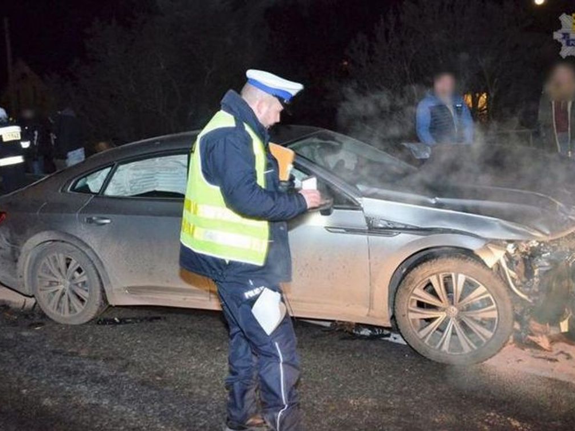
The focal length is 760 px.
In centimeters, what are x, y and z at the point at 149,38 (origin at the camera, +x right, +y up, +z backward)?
(-417, 535, -2304)

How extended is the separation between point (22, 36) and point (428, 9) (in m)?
33.2

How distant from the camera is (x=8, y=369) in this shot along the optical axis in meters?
4.78

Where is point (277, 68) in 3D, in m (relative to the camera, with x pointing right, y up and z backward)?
(-0.39, 5.59, -29.03)

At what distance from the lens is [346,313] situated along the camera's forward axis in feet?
16.2

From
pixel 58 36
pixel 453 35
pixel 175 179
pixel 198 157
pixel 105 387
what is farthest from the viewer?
pixel 58 36

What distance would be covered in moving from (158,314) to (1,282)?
1.27m

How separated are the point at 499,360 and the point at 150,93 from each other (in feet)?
63.3

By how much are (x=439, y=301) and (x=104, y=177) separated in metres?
2.59

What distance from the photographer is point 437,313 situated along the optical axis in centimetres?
469

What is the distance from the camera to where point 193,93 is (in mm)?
23255

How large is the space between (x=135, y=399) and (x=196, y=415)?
43cm

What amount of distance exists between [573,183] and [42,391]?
3937mm

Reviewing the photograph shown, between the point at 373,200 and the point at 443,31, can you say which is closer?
the point at 373,200

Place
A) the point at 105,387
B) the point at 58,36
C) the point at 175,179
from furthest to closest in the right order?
the point at 58,36 > the point at 175,179 > the point at 105,387

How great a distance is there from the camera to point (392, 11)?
18370 mm

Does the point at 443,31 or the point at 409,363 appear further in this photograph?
the point at 443,31

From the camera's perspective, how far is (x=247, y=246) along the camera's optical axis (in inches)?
134

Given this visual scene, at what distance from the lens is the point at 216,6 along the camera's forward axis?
2414cm

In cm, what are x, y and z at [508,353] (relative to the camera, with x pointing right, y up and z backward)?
(140, -87, -482)

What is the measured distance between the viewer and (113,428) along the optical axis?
13.0ft

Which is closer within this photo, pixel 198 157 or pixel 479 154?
pixel 198 157

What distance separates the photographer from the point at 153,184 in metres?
5.43
